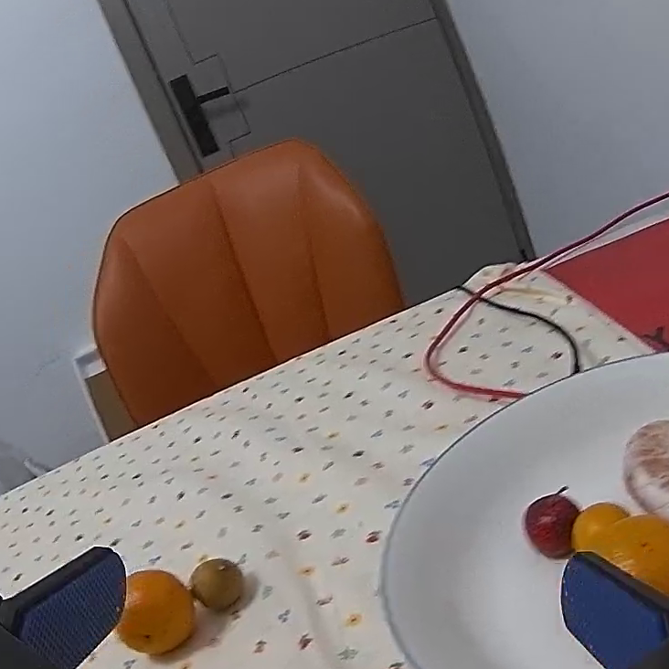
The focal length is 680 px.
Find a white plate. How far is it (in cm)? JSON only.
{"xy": [459, 593], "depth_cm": 25.9}
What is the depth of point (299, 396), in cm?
53.2
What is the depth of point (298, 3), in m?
1.67
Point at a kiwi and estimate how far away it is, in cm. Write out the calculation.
Pixel: (218, 581)
Opposite edges: (198, 564), (240, 605)
Apparent span = √((240 - 198)² + (605 - 564)²) = 59 px
True span ≈ 2.9 cm
Distance = focal length · true span / apparent span = 680 · 2.9 / 59 = 33.4 cm
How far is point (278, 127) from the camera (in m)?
1.80
